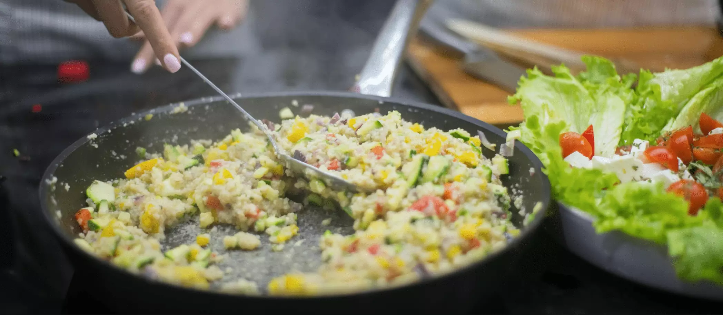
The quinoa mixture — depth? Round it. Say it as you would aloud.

Thirty-nine centimetres

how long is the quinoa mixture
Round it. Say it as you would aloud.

Twenty-four centimetres

